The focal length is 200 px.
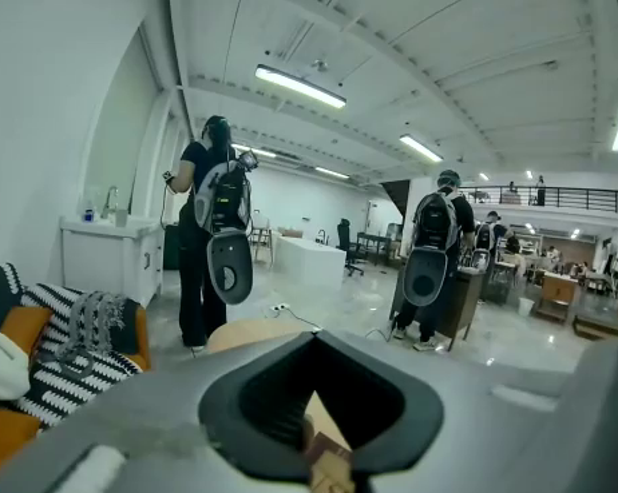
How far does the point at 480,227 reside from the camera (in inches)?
106.72

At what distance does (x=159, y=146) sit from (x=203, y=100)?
119.9 cm

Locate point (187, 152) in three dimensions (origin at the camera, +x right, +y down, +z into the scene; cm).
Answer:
(-70.0, -53.4, 98.2)

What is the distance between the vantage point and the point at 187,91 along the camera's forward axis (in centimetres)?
219.9

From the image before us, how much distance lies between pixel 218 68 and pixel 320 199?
10.416ft

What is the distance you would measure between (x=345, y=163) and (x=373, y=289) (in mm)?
3066

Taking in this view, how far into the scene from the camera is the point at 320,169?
4.329m

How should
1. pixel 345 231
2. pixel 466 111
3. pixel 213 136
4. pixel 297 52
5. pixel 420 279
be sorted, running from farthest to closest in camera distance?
pixel 345 231
pixel 466 111
pixel 297 52
pixel 420 279
pixel 213 136

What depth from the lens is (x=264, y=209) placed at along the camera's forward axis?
4201 millimetres

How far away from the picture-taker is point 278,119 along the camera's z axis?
3195 millimetres

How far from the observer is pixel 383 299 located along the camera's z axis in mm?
2750

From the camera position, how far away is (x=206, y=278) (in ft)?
3.889

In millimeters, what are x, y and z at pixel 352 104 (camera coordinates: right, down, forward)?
(658, -2104, 2551)

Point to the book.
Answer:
(332, 477)

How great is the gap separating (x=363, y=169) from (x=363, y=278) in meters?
2.762

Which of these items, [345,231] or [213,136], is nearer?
[213,136]

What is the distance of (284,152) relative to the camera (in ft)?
13.616

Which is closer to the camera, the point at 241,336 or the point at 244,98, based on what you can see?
the point at 241,336
